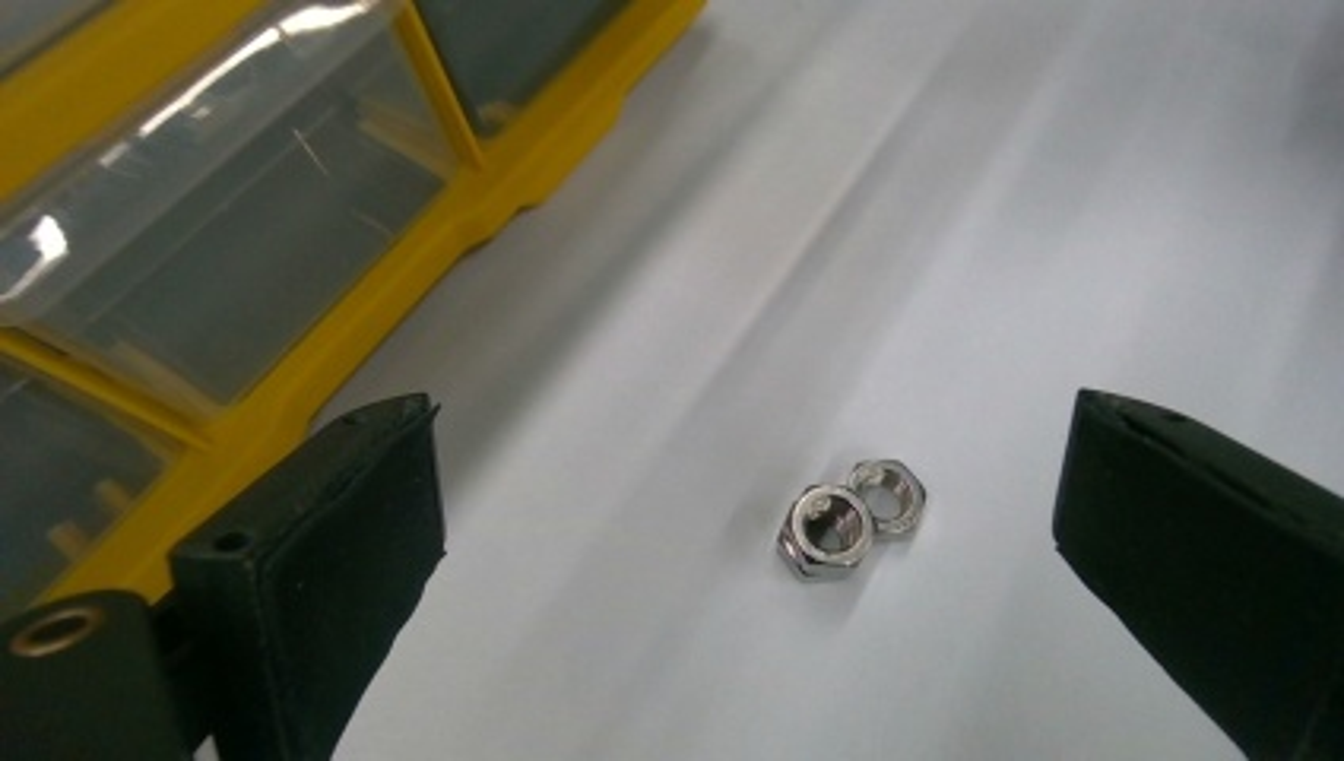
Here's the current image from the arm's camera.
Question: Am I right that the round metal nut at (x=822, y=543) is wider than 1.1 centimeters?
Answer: yes

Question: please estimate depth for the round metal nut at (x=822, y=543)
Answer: 18.5 centimeters

